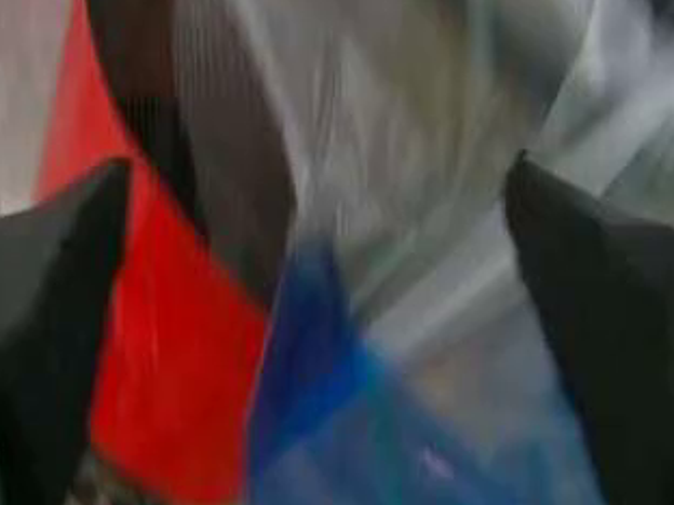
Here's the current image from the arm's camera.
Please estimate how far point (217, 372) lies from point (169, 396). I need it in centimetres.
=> Just about 2.5 cm.
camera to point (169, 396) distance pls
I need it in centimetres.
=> The depth is 25.4 cm.
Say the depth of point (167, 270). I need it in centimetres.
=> The camera is 22.4 cm from point (167, 270).
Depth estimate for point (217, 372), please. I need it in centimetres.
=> I'd estimate 24.2 cm.
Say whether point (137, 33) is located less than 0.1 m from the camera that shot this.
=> No.
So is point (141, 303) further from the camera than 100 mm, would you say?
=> Yes.
